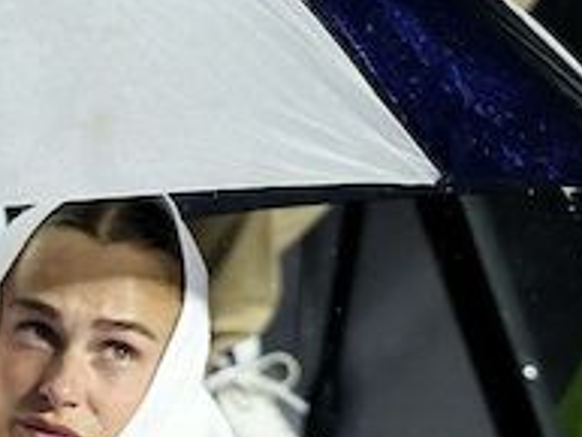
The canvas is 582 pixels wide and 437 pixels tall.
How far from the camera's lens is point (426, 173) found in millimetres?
7811

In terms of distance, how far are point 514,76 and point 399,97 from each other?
0.79 ft

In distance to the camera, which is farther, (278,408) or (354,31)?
(278,408)

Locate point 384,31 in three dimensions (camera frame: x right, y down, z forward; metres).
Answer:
(0.08, -0.17, 8.19)

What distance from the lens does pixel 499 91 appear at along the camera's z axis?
26.8 feet

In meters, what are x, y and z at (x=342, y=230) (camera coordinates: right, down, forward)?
(0.09, 0.02, 15.56)

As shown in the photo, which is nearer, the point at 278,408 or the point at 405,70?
the point at 405,70

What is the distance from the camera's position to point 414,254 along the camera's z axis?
1528cm

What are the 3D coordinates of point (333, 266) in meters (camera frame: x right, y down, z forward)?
(0.07, 0.08, 15.49)

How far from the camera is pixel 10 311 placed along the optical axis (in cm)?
773

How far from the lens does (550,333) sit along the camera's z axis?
20.6 m

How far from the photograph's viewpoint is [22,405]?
7.59 metres

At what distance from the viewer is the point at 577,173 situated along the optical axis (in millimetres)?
8002

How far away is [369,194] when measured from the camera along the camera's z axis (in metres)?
8.21

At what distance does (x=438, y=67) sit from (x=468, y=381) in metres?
6.52

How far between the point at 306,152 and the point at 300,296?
7777mm

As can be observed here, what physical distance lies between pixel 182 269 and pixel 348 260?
7553 millimetres

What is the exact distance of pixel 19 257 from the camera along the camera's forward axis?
7782mm

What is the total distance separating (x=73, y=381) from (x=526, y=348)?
6.95 m

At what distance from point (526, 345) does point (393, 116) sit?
6.59 m
